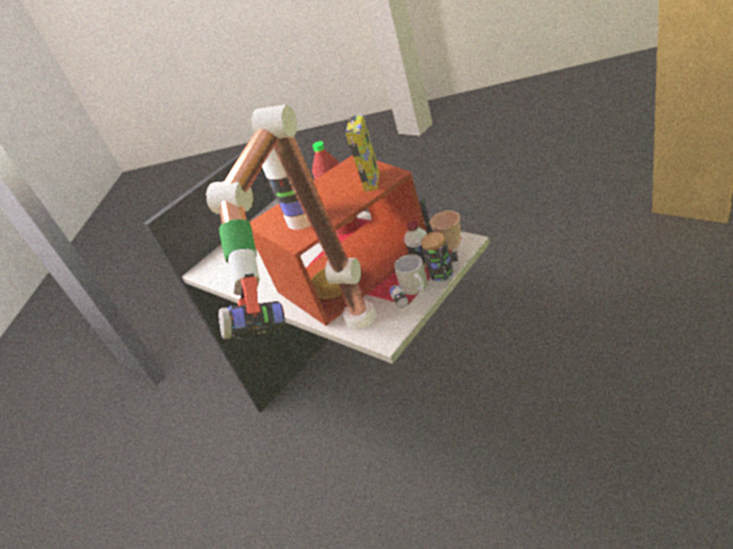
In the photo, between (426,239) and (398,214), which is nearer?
(426,239)

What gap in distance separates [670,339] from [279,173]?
1602mm

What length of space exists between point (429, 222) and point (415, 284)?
0.261 metres

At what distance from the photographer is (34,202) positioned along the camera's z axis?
7.098 feet

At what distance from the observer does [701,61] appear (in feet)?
7.232

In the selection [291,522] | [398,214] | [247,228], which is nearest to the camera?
[247,228]

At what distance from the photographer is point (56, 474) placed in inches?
98.11

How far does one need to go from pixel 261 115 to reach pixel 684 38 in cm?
181.5

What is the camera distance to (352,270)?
1464 millimetres

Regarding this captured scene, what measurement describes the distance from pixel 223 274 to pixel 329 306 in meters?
0.482

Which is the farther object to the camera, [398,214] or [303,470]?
[303,470]

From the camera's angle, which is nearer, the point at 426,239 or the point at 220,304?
the point at 426,239

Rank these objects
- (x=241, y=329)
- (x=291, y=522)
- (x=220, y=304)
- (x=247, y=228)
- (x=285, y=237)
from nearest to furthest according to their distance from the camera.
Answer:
(x=241, y=329)
(x=247, y=228)
(x=285, y=237)
(x=291, y=522)
(x=220, y=304)

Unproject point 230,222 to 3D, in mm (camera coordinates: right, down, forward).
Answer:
(-266, -103, 1160)

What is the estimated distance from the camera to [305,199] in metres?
1.306

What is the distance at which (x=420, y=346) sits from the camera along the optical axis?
2.490 metres

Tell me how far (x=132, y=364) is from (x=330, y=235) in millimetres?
1778

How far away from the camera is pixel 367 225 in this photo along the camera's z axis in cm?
190.9

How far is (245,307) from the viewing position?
1.095 metres

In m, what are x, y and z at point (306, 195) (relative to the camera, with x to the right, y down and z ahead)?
(-0.133, -0.174, 1.299)

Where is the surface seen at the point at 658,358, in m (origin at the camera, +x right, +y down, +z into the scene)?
(1.052, 0.303, 2.129)

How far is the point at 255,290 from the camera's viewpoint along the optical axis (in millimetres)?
1089

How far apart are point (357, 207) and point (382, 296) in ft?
0.866
